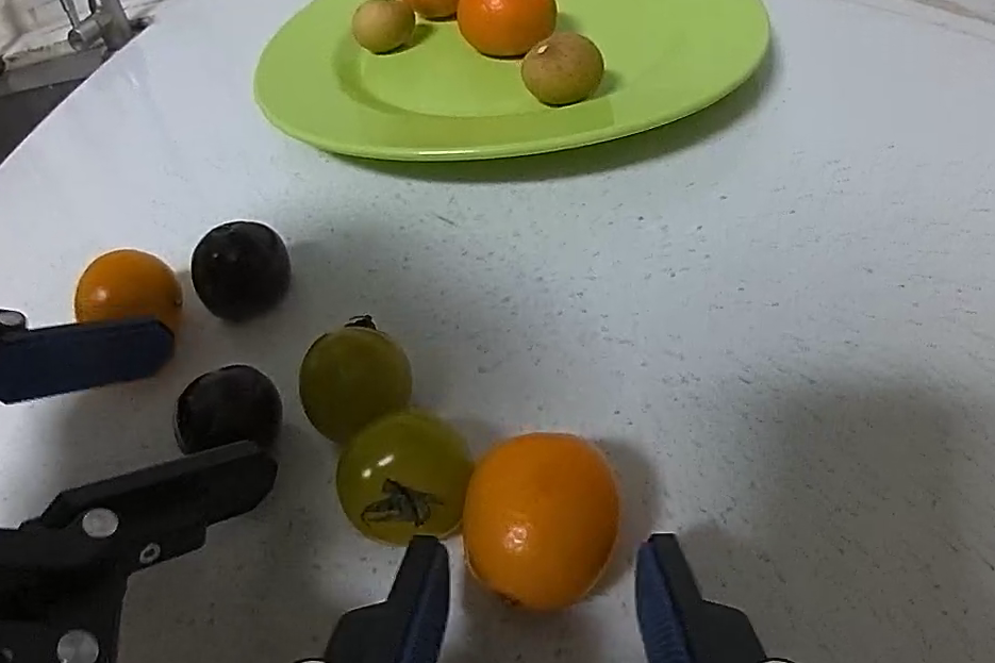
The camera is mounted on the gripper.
**Question:** will need to grip the large orange at pixel (541, 520), how wide is it
I need it in inches.
**Answer:** 1.1

**Question:** If you stretched a string from the green plate at pixel (677, 26) straight to the large orange at pixel (541, 520), how long would it be (inches)?
**Answer:** 8.8

**Question:** What's the camera depth reading for the green plate at pixel (677, 26) (inches)?
**Answer:** 9.6

